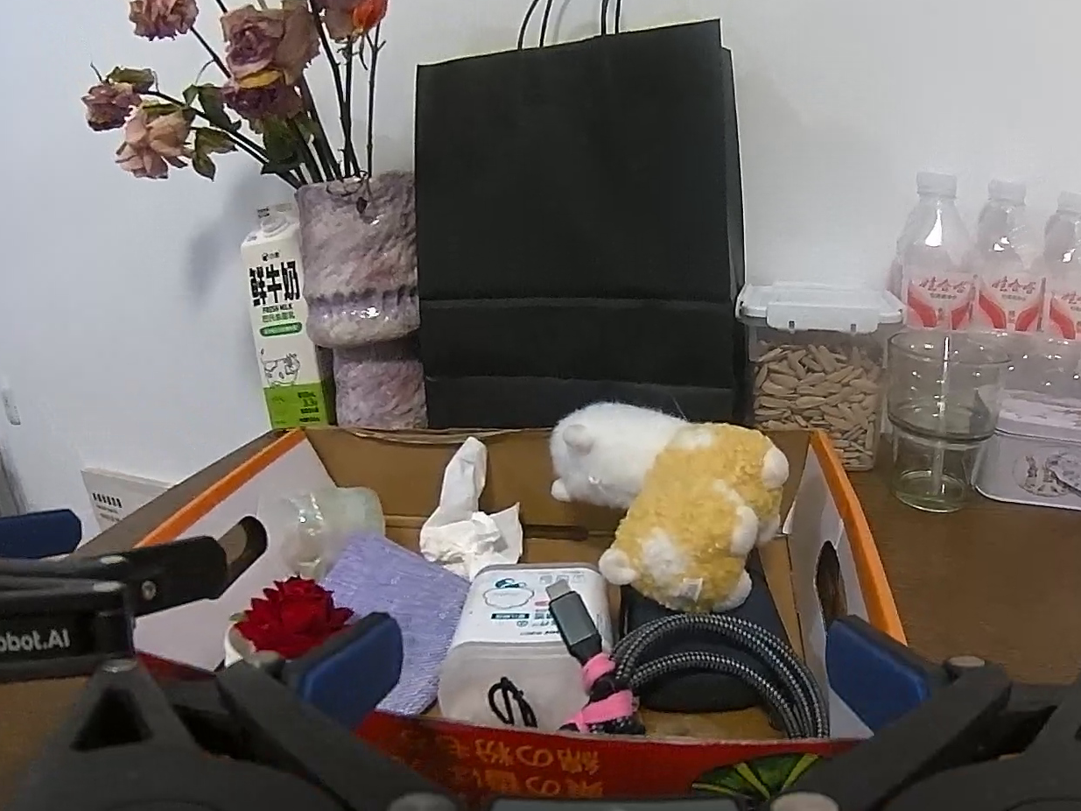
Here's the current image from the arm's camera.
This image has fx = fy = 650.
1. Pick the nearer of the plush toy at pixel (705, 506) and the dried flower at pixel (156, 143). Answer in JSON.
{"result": "plush toy"}
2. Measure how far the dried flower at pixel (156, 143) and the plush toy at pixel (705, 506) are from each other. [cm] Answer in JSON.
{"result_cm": 54.2}
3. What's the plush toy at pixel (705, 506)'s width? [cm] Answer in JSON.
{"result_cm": 5.6}
